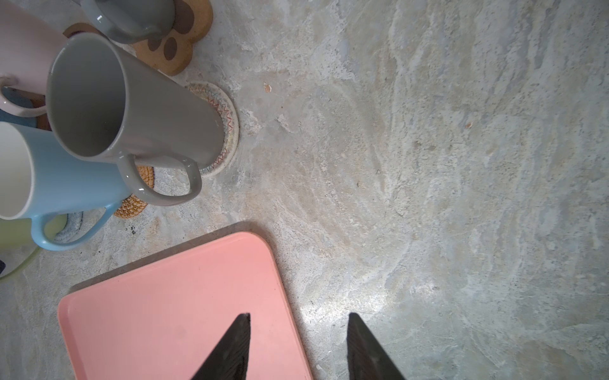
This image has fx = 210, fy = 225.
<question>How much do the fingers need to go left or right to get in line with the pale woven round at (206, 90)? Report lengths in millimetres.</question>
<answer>99 mm to the left, approximately.</answer>
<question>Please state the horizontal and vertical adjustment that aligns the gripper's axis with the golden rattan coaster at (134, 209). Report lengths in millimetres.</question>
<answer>Move 218 mm to the left and 51 mm down.</answer>
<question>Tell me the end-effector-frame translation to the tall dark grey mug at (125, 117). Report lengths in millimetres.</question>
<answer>Measured from the fingertips in the end effector's frame, the tall dark grey mug at (125, 117) lies 110 mm to the left, 72 mm up and 93 mm forward.</answer>
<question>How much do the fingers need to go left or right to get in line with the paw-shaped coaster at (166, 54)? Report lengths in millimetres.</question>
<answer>153 mm to the left, approximately.</answer>
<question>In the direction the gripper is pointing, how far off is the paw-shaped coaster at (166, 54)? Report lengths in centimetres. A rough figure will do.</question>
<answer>Roughly 25 cm ahead of the tips.</answer>
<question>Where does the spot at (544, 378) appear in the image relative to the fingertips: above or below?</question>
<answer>In the image, the spot at (544, 378) is below the fingertips.</answer>
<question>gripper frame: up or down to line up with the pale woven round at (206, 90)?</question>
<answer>For pointing at the pale woven round at (206, 90), the required vertical shift in the end effector's frame is up.</answer>
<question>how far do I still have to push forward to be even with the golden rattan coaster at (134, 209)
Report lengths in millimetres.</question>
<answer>About 205 mm, forward only.</answer>
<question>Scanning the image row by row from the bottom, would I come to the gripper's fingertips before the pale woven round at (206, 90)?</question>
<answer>Yes.</answer>
